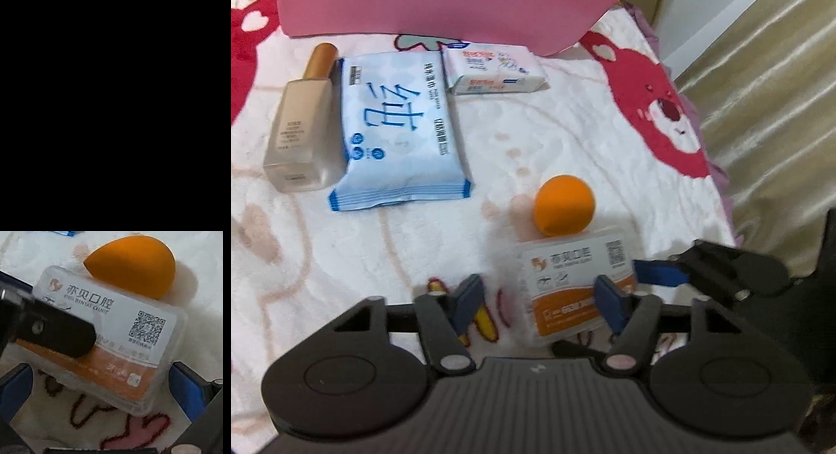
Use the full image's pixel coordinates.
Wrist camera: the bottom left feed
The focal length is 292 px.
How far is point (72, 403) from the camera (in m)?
0.159
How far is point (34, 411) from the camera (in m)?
0.158
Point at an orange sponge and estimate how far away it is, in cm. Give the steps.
Location: (131, 262)
Edges: (95, 250), (175, 275)
Size in pixels = √((175 - 95)² + (275 - 250)²) = 84 px
Physical size ≈ 4.9 cm
Distance from the camera = focal length × physical size / size in pixels = 292 × 4.9 / 84 = 17.0 cm
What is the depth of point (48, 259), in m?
0.205
